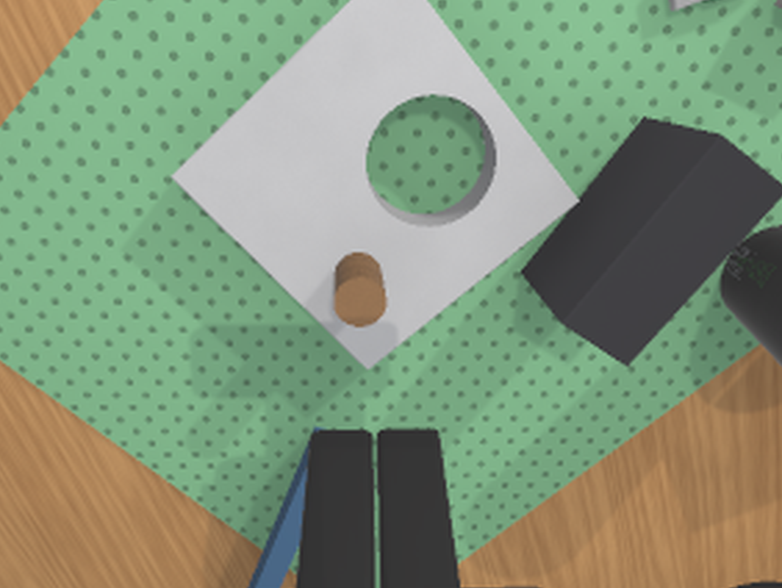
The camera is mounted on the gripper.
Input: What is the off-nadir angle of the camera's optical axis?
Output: 22°
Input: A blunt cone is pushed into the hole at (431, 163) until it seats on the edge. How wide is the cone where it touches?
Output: 4.6 centimetres
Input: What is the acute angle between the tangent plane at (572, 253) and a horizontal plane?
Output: 90°
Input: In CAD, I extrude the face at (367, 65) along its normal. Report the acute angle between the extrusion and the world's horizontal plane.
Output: 90°
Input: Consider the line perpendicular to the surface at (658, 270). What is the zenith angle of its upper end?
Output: 0°
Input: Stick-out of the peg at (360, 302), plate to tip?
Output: 2.7 centimetres
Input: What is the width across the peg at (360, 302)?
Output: 1.8 centimetres
